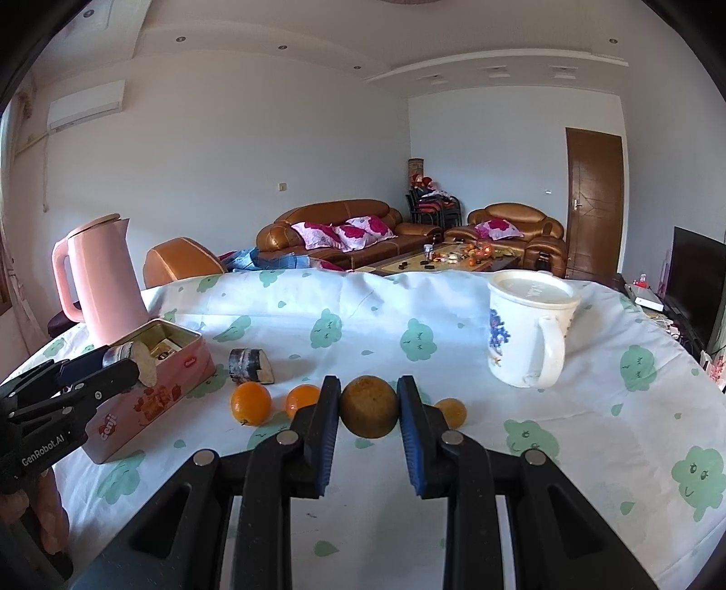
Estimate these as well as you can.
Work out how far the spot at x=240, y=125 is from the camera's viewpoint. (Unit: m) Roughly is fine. 2.2 meters
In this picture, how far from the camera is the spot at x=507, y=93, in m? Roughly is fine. 2.8 meters
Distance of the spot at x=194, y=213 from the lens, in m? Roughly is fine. 2.1 meters
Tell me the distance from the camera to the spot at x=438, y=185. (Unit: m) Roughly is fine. 4.1 meters
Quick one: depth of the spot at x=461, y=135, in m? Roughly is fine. 3.5 meters
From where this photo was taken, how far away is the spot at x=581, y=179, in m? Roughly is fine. 2.7 meters
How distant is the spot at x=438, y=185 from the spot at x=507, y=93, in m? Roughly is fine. 2.0 meters
